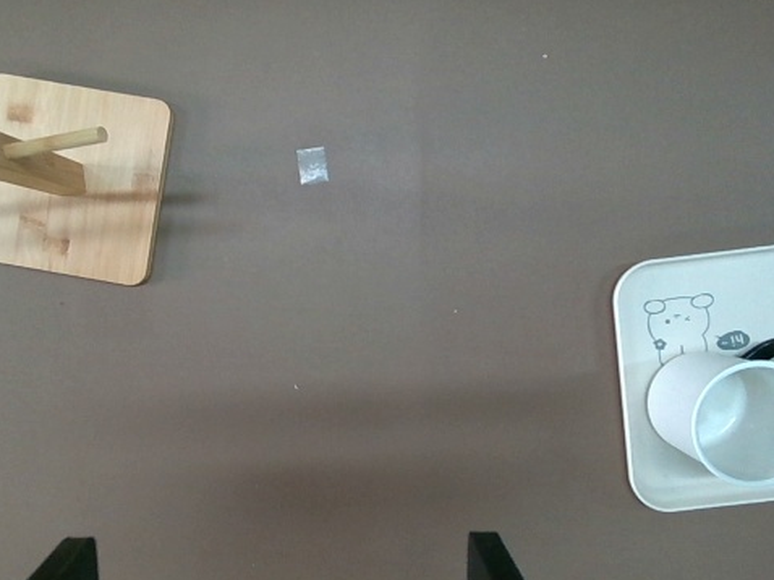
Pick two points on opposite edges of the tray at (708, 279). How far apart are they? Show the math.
True size ≈ 22.1 cm
Edges: (722, 251), (745, 504)
Size in the image = √((745 - 722)² + (504 - 251)²) = 254 px
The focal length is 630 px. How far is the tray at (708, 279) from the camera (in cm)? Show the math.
Distance = focal length × true size / size in the image = 630 × 22.1 / 254 = 54.8 cm
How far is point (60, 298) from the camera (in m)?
0.551
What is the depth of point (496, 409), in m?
0.546
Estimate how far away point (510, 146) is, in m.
0.531
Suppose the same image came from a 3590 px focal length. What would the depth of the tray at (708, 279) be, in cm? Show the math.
Distance = focal length × true size / size in the image = 3590 × 22.1 / 254 = 312.4 cm
